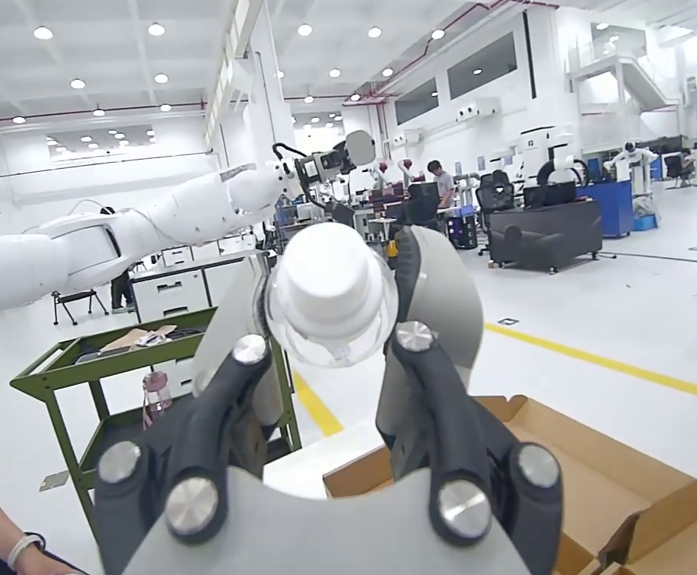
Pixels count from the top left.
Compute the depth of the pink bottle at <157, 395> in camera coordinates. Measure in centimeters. About 125.0 centimeters.
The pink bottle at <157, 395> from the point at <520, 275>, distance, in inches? About 131.3 inches, straight-line.
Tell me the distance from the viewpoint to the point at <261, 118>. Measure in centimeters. Estimated at 451.3 centimeters.
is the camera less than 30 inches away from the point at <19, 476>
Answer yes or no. no
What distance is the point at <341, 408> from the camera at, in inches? Looks like 79.4 inches.
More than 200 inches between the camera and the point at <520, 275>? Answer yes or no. no
